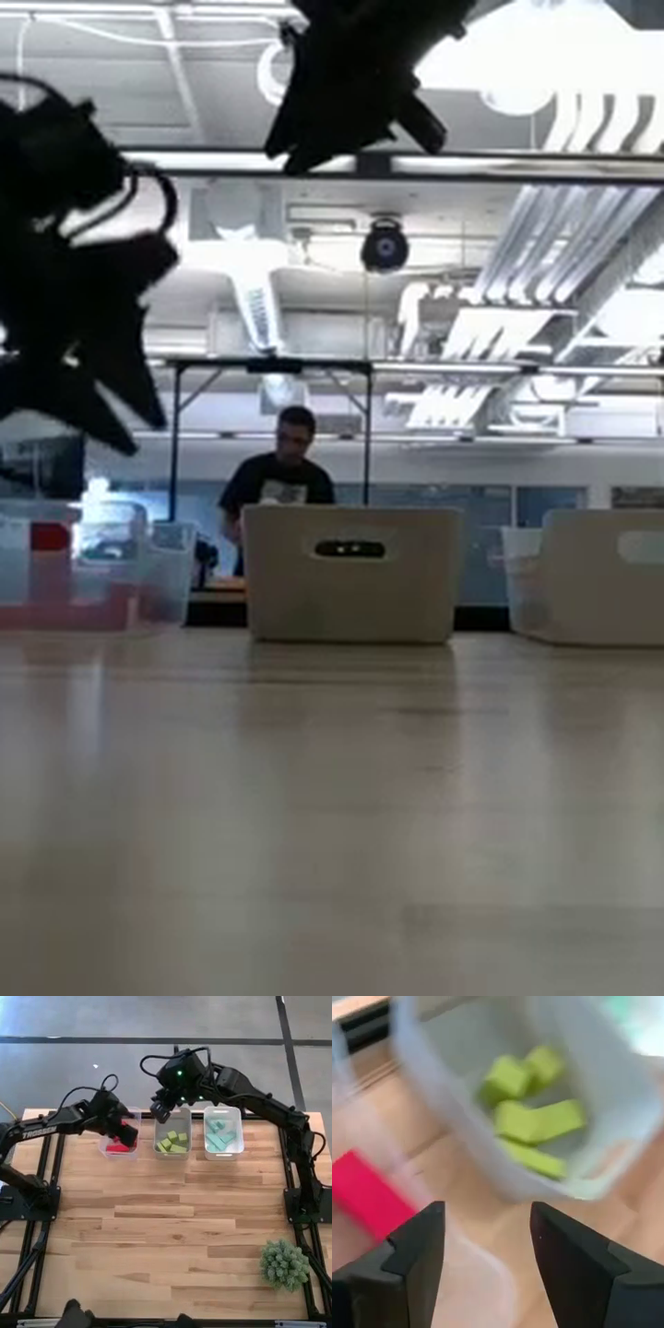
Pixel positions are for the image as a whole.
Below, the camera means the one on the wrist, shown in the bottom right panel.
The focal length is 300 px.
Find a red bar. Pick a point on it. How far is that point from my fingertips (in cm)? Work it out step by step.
Where the fingertips would meet: pixel (493, 1217), depth ~ 11.0 cm
Red bar: pixel (361, 1191), depth ~ 18.2 cm
Ahead = object depth - fingertip depth = 18.2 - 11.0 = 7.2 cm
Right of the fingertips ~ -7.3 cm
Down from the fingertips ~ -0.2 cm
Straight-line distance = sqrt(ahead**2 + right**2 + down**2) = sqrt(7.2**2 + (-7.3)**2 + (-0.2)**2) = 10.3 cm
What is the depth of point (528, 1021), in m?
0.285
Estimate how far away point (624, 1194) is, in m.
0.307
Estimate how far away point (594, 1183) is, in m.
0.202
